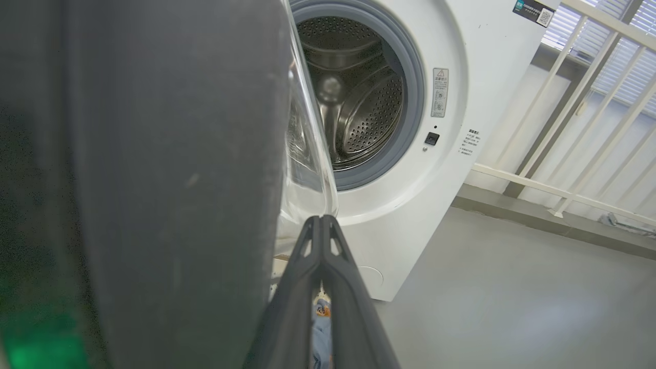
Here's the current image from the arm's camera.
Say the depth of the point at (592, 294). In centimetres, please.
94.1cm
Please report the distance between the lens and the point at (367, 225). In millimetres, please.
538mm
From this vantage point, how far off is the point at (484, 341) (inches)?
25.2in
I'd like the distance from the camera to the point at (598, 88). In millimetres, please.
1103mm
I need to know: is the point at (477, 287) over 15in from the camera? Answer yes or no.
yes
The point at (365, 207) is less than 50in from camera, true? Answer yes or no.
yes
